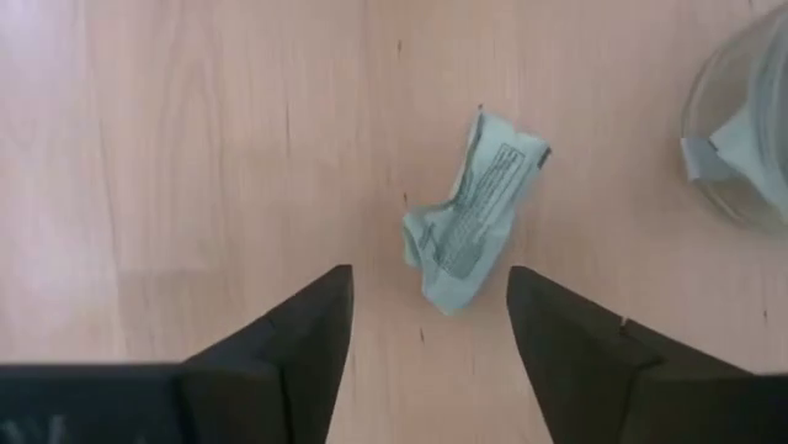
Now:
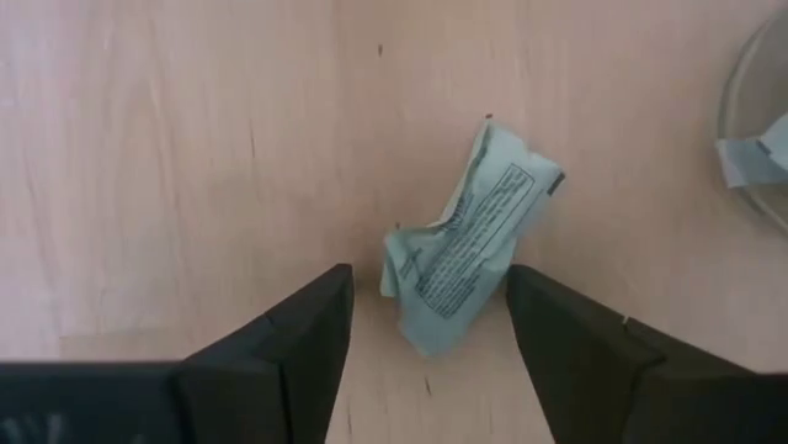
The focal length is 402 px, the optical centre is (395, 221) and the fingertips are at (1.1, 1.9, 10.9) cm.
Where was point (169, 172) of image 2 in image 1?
[216, 142]
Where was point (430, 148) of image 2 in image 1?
[437, 133]
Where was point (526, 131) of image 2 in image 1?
[518, 119]
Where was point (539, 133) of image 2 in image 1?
[531, 122]
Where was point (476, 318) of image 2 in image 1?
[486, 278]
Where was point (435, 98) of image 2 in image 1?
[443, 89]
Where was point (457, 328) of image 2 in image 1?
[471, 288]
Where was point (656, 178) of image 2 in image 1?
[628, 164]
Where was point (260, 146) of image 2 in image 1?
[294, 124]
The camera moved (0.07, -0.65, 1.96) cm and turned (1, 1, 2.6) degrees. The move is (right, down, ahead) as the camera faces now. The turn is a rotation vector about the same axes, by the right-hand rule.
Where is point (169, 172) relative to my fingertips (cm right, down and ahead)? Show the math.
Match in image 1: (216, 142)
Lens distortion: small
With the camera's turn undone = (216, 142) rotated by (-1, -1, -2.6) degrees = (205, 157)
Shift in x = 205 - 169 = 36 px
Pixels from centre = 205 - 395 = -190 px
Depth = (focal length * move right - pixels from centre * move ahead) / shift = (402 * 0.07 - (-190) * 1.96) / 36 = (28.14 - (-372.4)) / 36 = 400.54 / 36 = 11.1 cm
Right of the camera = (x - centre x) * depth / focal length = (169 - 395) * 11.1 / 402 = -6.2 cm
Down from the camera = (y - centre y) * depth / focal length = (172 - 221) * 11.1 / 402 = -1.4 cm
Offset = (right, down, depth) - fingertips = (-6.2, -1.4, 11.1) - (1.1, 1.9, 10.9) = (-7.3, -3.3, 0.2) cm
If I closed now, would that point be between the fingertips? no
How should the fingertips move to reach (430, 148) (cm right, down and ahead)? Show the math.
Match in image 1: (437, 133)
Lens distortion: small
With the camera's turn undone = (437, 133) rotated by (-1, -1, -2.6) degrees = (426, 139)
Shift in y = 139 - 148 = -9 px, too small to triangulate
Depth ≈ 10.2 cm
Right of the camera = (x - centre x) * depth / focal length = (430 - 395) * 10.2 / 402 = 0.9 cm
Down from the camera = (y - centre y) * depth / focal length = (148 - 221) * 10.2 / 402 = -1.9 cm
Offset = (right, down, depth) - fingertips = (0.9, -1.9, 10.2) - (1.1, 1.9, 10.9) = (-0.2, -3.8, -0.7) cm
If I closed now, would that point be between the fingertips? no
